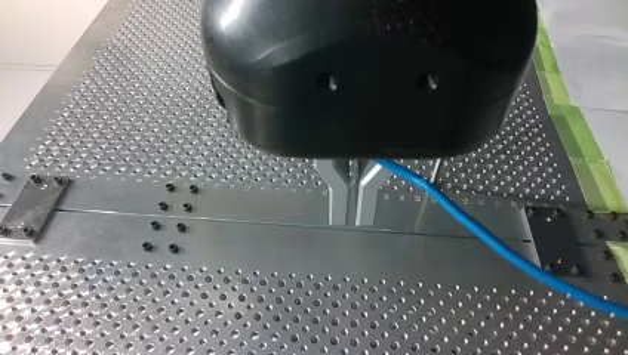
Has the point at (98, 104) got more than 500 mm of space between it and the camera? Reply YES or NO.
YES.
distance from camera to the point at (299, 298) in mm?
481
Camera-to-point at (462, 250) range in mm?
525
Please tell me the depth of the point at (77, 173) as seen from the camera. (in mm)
589
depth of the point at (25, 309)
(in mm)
465
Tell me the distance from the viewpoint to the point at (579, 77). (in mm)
760
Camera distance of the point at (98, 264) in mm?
502
